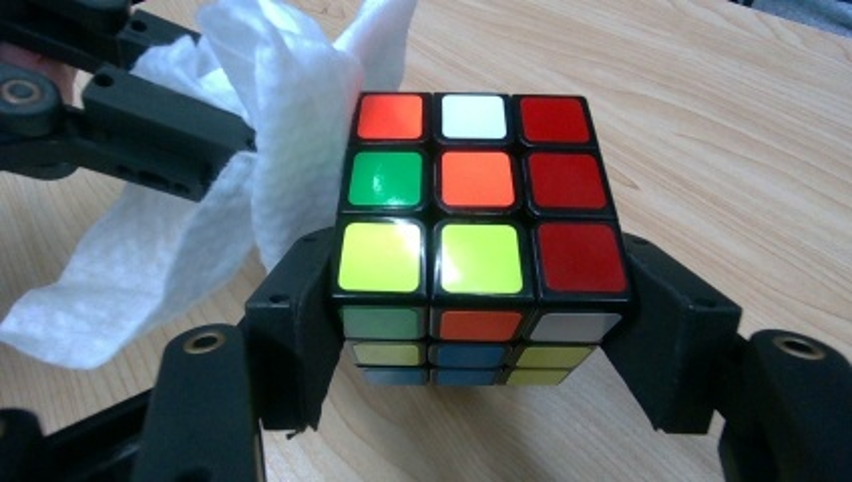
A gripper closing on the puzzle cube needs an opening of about 0.048 metres.
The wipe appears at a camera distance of 0.088 metres.
